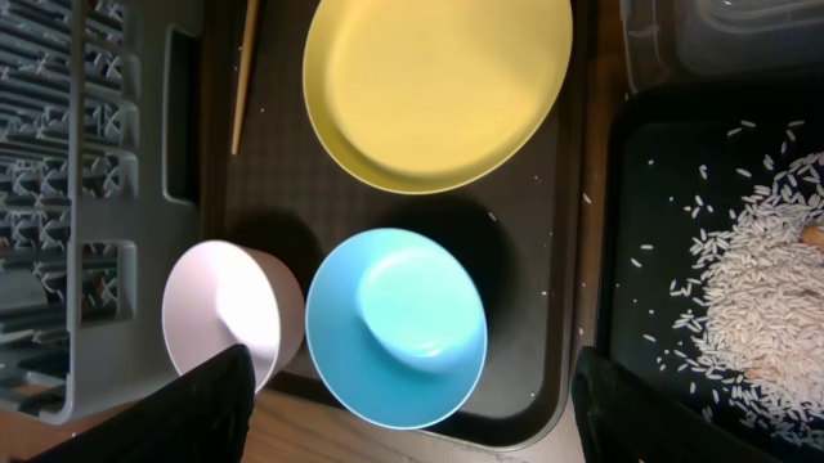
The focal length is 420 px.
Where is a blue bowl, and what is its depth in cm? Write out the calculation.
Pixel: (395, 322)
Opposite edges: (307, 329), (486, 329)
Size in the image = 486 − 307 = 179 px
True size ≈ 11.5 cm
Depth = focal length × true size / size in the image = 420 × 11.5 / 179 = 27.0 cm
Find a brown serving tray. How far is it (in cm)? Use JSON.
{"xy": [285, 203], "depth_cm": 34.0}
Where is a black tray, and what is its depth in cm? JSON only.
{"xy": [674, 122], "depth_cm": 23.5}
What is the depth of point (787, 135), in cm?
21.6
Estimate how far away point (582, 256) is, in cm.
25.4
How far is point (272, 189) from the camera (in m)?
0.34
